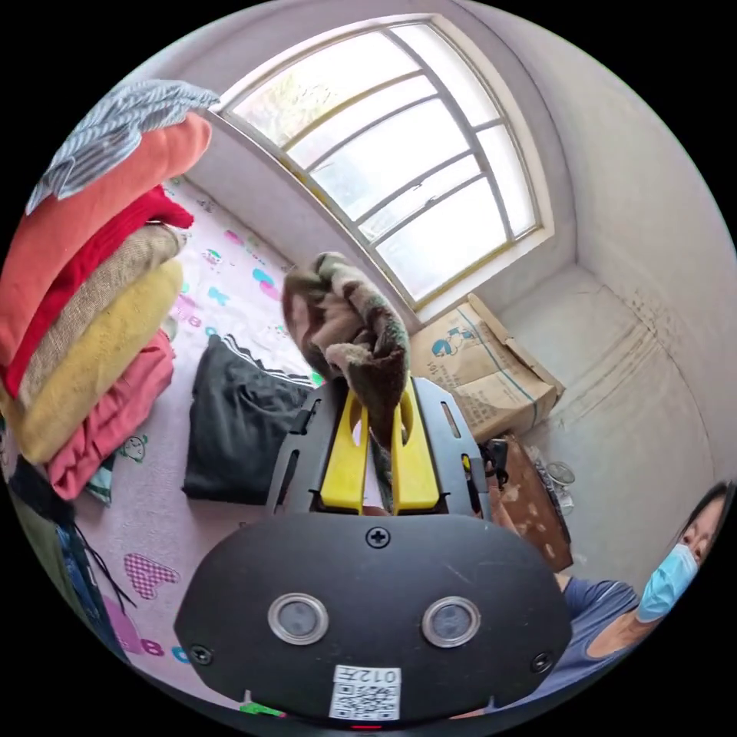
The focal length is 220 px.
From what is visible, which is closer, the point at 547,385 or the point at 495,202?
the point at 547,385

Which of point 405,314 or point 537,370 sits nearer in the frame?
point 537,370

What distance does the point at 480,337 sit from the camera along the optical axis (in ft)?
5.313

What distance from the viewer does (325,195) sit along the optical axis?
123.6 cm

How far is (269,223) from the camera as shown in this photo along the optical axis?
3.726 ft

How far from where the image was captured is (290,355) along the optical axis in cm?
83.3

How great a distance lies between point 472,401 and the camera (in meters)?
1.360

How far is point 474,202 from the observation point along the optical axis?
1466 millimetres

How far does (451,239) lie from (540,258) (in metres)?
1.152

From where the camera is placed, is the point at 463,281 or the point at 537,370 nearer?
the point at 537,370

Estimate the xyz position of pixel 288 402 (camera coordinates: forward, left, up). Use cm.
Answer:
(44.5, 17.4, -6.0)

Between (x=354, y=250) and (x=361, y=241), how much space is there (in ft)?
0.737

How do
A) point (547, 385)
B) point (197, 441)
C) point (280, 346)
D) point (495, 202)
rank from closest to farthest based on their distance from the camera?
point (197, 441) → point (280, 346) → point (547, 385) → point (495, 202)

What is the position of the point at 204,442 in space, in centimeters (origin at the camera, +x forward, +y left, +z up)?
(29.7, 28.2, -11.6)

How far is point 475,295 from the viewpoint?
1983mm

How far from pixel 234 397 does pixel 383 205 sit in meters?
1.780

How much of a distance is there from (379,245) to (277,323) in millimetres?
1296

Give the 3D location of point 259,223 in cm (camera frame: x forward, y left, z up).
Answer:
(111.2, 72.6, 99.2)

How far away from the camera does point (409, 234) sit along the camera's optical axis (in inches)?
65.00

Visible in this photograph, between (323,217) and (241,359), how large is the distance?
129.8 cm

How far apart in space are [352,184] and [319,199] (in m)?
0.287

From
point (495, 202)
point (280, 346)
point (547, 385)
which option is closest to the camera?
point (280, 346)

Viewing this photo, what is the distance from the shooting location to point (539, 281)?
2.009 m
